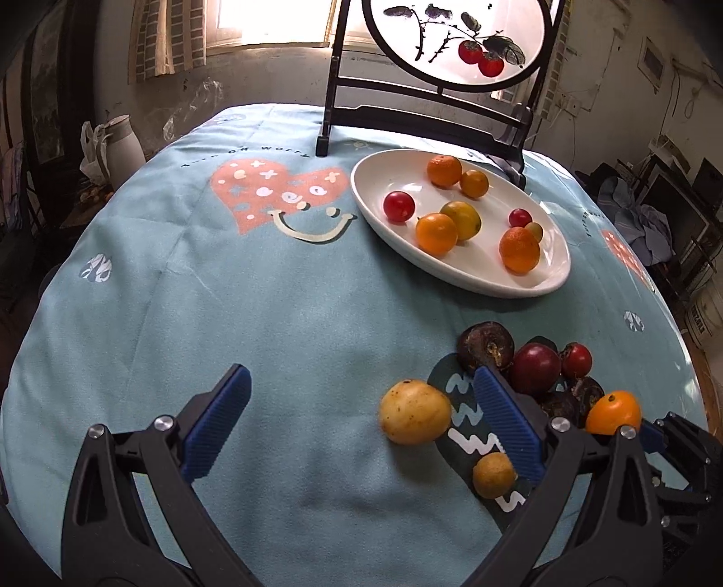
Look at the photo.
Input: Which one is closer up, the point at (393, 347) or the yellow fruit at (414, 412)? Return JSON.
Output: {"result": "yellow fruit at (414, 412)"}
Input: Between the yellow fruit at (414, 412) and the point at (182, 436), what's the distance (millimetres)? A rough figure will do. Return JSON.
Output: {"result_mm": 103}
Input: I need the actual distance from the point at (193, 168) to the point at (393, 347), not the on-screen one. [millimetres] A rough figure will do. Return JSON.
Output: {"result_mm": 304}
